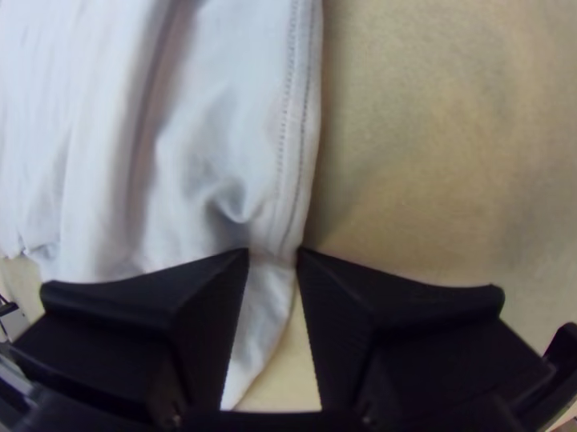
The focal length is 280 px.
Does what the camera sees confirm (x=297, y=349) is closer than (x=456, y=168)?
No

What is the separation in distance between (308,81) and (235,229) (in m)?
0.067

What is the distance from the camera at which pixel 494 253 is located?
0.095 m

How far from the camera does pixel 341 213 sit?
109 mm

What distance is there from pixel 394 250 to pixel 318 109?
0.064 metres

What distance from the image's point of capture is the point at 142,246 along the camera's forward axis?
0.454 feet

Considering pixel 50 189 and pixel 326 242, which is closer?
pixel 326 242

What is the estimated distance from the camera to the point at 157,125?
0.118 m

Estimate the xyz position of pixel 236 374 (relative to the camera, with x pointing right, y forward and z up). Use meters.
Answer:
(-0.028, 0.140, -0.094)

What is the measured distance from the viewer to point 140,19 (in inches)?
3.76

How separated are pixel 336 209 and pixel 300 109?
0.042m

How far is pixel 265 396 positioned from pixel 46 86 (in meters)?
0.275

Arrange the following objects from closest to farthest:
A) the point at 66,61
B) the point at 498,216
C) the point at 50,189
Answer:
the point at 498,216 < the point at 66,61 < the point at 50,189

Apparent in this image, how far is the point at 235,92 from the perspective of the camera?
10.2cm

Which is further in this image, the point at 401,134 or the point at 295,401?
the point at 295,401

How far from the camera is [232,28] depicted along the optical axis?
3.76 inches

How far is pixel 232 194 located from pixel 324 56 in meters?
0.067

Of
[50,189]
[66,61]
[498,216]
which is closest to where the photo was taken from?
[498,216]

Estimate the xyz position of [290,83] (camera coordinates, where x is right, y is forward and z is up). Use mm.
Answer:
(1, 93, 48)

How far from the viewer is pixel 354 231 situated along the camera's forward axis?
11.0 centimetres

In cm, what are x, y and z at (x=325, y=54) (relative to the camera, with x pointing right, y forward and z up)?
(1.5, 9.2, 6.2)

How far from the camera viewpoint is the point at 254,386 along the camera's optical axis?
0.484ft

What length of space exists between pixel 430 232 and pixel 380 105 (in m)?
0.054
